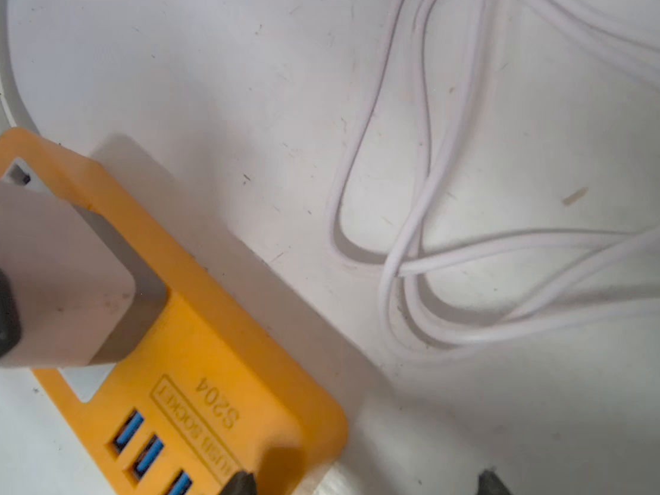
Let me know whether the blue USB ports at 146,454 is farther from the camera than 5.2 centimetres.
Yes
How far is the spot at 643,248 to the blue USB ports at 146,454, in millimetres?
That's roughly 147 millimetres.
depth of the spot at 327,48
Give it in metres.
About 0.152 metres from the camera.
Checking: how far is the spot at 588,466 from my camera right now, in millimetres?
About 99 millimetres.
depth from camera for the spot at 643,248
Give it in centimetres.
About 10.5 centimetres.
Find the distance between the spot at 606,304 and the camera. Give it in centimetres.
Looks like 10.5 centimetres.
